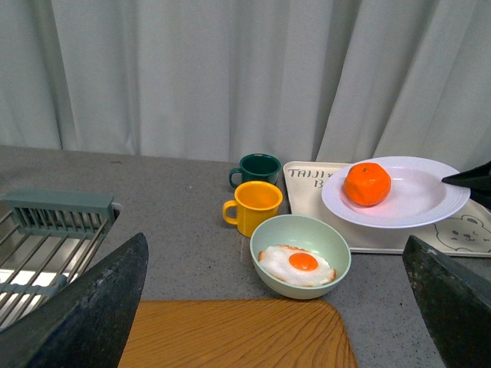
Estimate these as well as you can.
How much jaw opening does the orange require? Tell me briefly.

About 2.9 inches, judging by the image.

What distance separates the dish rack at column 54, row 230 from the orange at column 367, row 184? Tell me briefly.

Approximately 22.5 inches.

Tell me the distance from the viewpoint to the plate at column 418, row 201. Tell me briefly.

19.6 inches.

